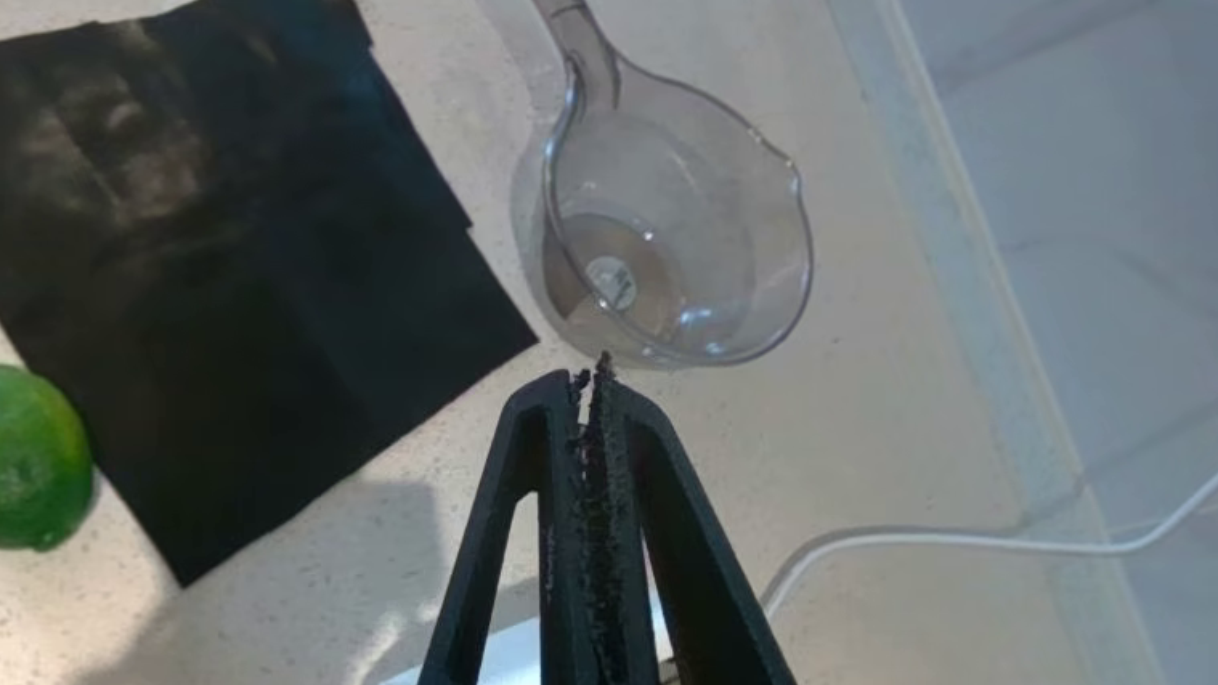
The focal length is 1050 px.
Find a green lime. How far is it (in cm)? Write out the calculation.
Position in the image: (8, 454)
Endpoints: (12, 364), (12, 549)
Span in pixels = 549 − 364 = 185 px
True span ≈ 7.6 cm
Depth = focal length × true span ÷ span in pixels = 1050 × 7.6 ÷ 185 = 43.1 cm
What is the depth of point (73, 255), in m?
0.49
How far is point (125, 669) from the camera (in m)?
0.45
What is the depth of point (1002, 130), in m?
0.71
